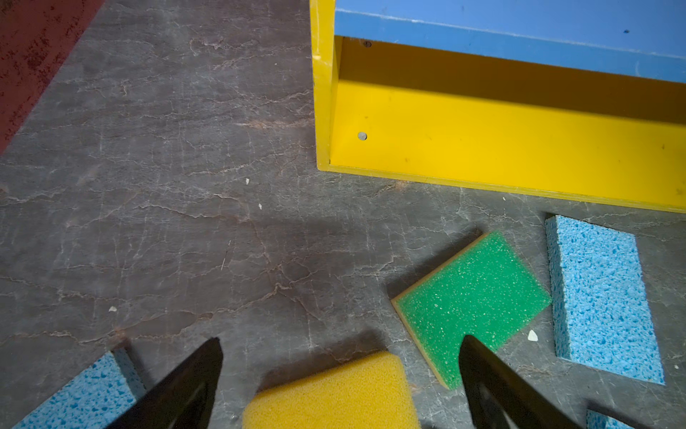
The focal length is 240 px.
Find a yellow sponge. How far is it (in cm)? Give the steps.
Position in the image: (331, 393)
Edges: (267, 390), (410, 390)
Apparent size = 410 - 267 = 143 px
Real size ≈ 10.0 cm
Distance from the camera = focal length · real size / apparent size = 240 · 10.0 / 143 = 16.8 cm
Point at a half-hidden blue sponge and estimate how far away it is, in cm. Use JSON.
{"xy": [74, 397], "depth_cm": 16.2}
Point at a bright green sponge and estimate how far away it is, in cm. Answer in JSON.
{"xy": [472, 297], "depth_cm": 19.7}
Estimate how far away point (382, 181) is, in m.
0.249
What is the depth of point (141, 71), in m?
0.277
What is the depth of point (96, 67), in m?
0.275
